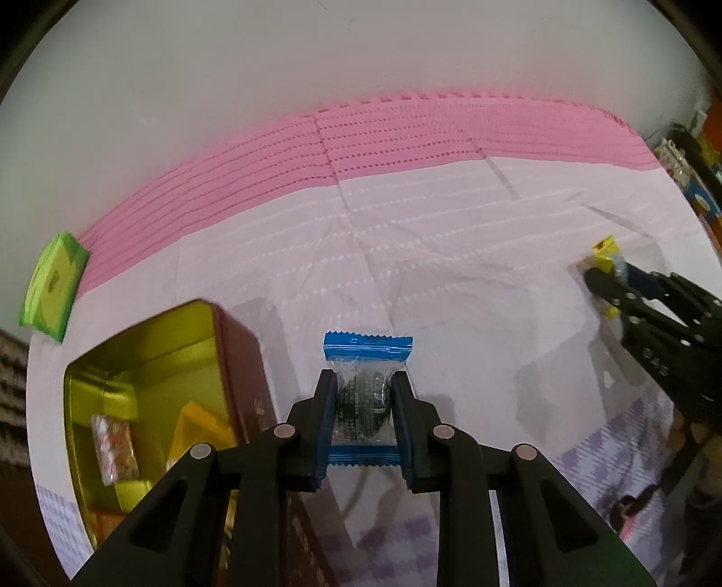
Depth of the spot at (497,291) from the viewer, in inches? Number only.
6.5
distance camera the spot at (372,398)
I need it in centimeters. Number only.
10.9
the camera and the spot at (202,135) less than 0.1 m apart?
No
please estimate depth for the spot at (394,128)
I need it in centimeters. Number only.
24.8
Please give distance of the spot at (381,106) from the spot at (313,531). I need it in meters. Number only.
0.392
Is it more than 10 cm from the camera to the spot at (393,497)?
Yes
